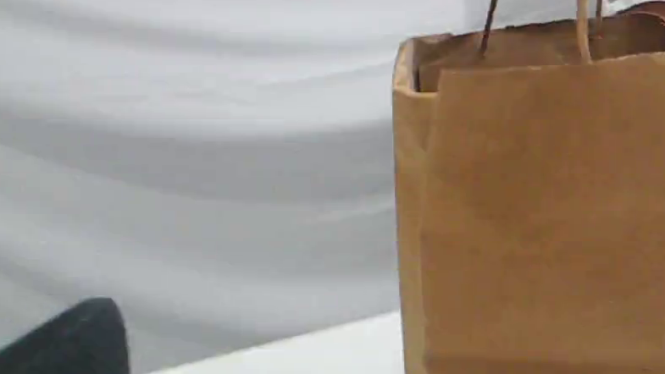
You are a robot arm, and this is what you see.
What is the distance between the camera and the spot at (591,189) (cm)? 28.7 cm
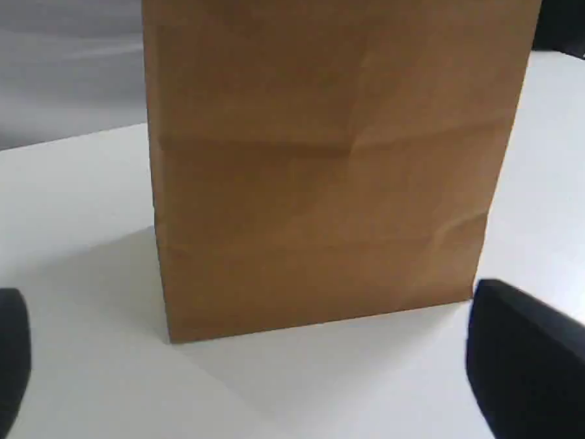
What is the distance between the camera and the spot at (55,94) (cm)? 113.2 cm
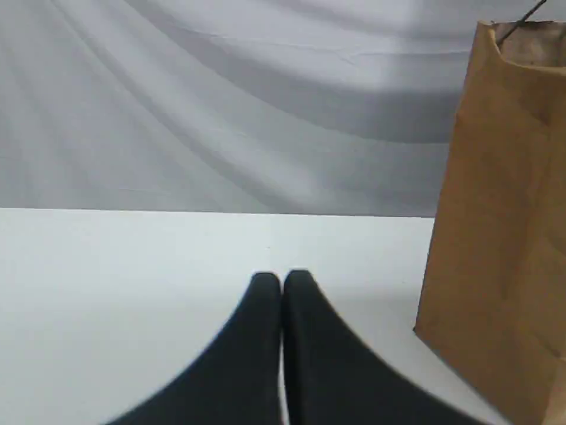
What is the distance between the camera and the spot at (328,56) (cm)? 117.3 cm
